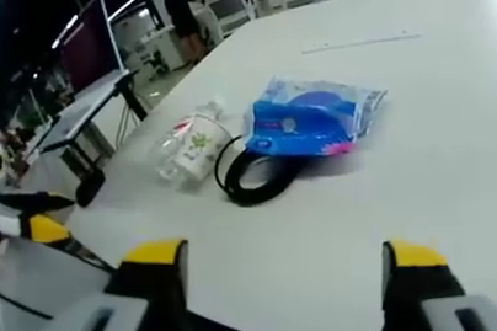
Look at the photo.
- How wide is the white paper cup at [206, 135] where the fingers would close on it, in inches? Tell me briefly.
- Something like 2 inches.
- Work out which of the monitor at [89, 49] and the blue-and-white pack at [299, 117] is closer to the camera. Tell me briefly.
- Going with the blue-and-white pack.
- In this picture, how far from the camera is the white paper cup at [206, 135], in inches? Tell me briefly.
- Looks like 14 inches.
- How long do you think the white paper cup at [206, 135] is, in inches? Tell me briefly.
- Roughly 3 inches.
